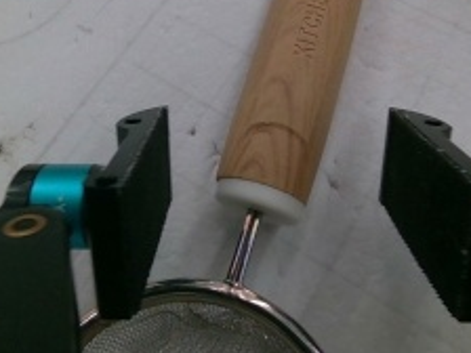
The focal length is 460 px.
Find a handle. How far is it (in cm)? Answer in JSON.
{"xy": [293, 80], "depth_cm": 10.6}
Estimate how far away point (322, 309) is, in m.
0.105
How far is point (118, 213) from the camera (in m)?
0.068
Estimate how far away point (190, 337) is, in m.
0.104
